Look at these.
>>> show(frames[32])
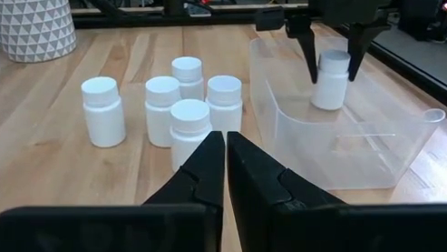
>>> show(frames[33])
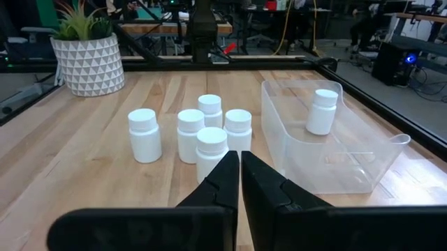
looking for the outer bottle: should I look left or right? left
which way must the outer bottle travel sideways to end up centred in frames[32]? right
